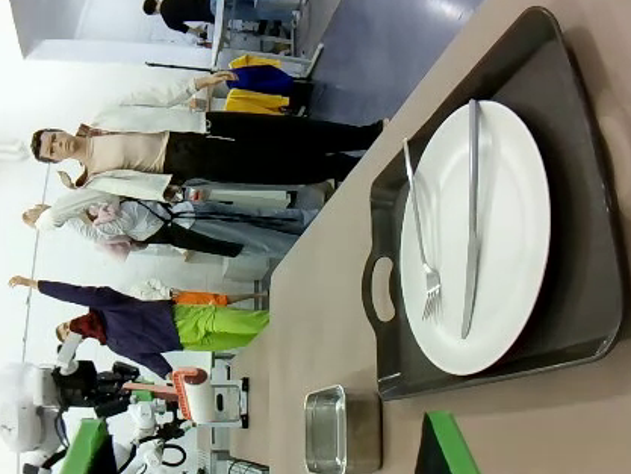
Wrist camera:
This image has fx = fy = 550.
Prompt: From where this photo was taken, how far away is the plate near (x=503, y=237)?
Response: about 18 in

Prompt: Length of the straight line joining the plate near (x=503, y=237) and the pan near (x=323, y=430)?
Response: about 19 in

Prompt: the depth at the pan near (x=323, y=430)?
Response: about 32 in

Prompt: Report the point-to-point distance between pixel (x=339, y=100) and pixel (x=528, y=280).
Response: about 124 in

